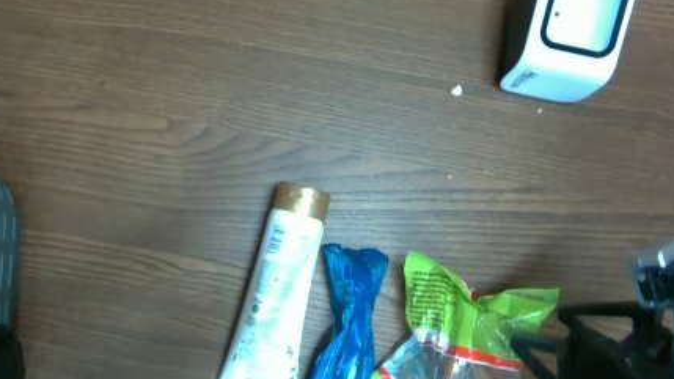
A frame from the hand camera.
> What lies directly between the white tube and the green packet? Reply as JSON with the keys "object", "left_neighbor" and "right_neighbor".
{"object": "shiny blue wrapper", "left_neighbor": "white tube", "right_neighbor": "green packet"}
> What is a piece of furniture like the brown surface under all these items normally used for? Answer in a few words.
Putting things on
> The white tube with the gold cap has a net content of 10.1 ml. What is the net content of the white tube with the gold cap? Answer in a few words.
10.1 ml
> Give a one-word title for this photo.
Tabletop
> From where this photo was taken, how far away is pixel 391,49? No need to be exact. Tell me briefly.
Around 21 inches.
